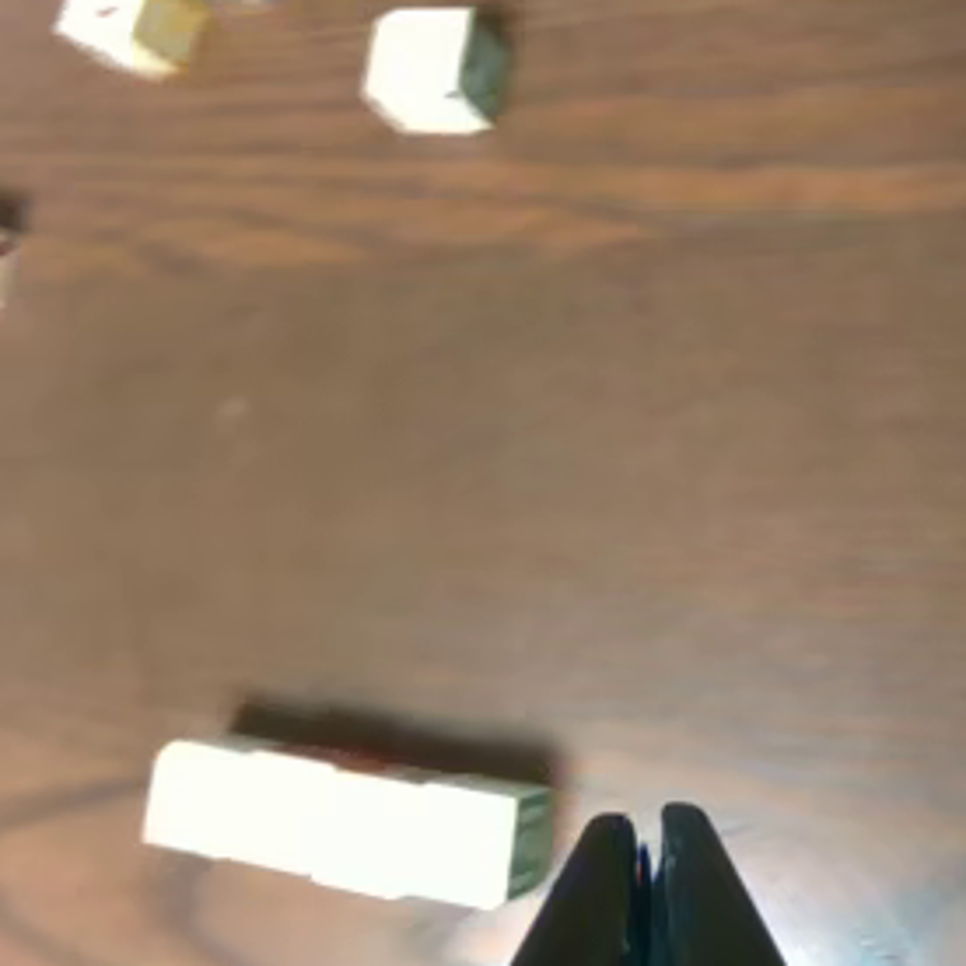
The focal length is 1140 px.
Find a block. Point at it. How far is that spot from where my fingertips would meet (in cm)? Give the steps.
Where the fingertips would meet: pixel (624, 905), depth: about 9.5 cm
Block: pixel (439, 61), depth: about 36.3 cm
Ahead = object depth - fingertip depth = 36.3 - 9.5 = 26.8 cm
Right of the fingertips: about -6.0 cm
Down from the fingertips: about -17.1 cm
Distance = sqrt(ahead^2 + right^2 + down^2) = sqrt(26.8^2 + (-6.0)^2 + (-17.1)^2) = 32.4 cm
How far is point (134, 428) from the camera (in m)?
0.42
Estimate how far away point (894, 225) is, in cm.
34.0
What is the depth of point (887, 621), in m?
0.32
